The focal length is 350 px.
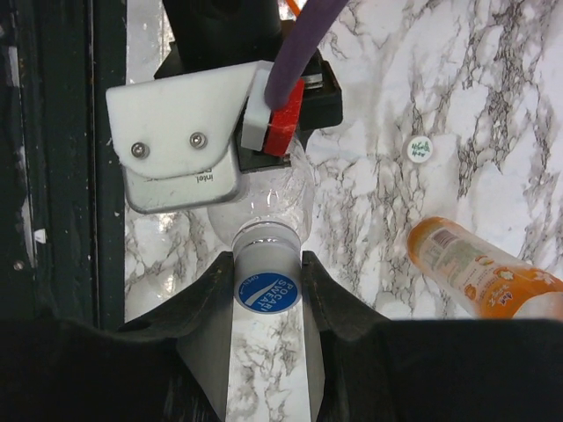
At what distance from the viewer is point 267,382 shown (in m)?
0.452

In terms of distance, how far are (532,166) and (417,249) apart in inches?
6.85

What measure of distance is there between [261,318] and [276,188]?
0.990 feet

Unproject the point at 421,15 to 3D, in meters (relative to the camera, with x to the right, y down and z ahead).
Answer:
(0.140, -0.200, 0.345)

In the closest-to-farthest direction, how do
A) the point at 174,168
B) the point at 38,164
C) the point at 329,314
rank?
the point at 329,314
the point at 174,168
the point at 38,164

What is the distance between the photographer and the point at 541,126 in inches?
15.18

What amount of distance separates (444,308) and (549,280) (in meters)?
0.209

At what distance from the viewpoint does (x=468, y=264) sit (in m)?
0.298

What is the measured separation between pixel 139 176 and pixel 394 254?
1.162 feet

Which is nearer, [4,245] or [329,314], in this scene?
[329,314]

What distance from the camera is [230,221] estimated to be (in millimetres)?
166

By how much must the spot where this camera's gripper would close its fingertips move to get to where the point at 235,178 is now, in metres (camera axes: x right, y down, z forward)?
(-0.010, -0.031, -0.031)

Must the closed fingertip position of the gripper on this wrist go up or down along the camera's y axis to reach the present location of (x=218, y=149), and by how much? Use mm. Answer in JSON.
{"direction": "up", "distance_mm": 40}

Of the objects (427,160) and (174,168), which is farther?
(427,160)

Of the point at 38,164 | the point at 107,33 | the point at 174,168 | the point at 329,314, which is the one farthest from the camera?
the point at 38,164

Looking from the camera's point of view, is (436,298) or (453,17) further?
(436,298)

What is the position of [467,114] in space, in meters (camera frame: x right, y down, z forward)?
(0.202, -0.108, 0.376)

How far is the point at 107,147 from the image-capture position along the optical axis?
363 millimetres

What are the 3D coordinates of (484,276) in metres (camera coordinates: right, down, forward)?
(0.161, 0.051, 0.275)

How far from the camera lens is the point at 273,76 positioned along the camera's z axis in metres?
0.086

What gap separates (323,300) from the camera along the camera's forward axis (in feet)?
0.294

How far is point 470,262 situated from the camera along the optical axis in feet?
0.978

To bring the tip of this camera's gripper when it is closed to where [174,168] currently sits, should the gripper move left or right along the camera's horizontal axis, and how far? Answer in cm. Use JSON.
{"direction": "left", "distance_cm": 3.0}

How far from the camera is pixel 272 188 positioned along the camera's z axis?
0.160m

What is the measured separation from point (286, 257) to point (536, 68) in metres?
0.396

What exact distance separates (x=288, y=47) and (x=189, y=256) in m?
0.348

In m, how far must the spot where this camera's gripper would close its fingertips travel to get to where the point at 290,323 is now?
0.306
